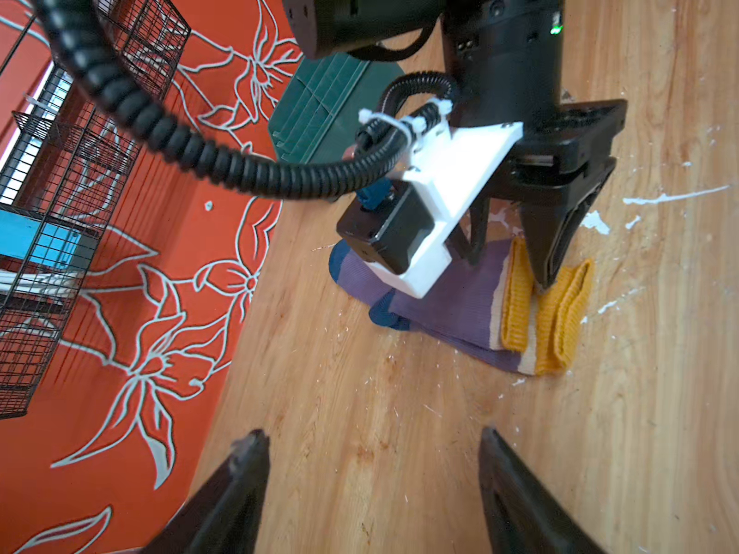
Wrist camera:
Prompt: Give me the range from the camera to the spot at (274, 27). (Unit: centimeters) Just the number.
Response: 70.3

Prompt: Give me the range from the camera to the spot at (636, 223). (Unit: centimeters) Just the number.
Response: 21.4

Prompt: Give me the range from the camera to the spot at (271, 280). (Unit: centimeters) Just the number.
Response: 61.7

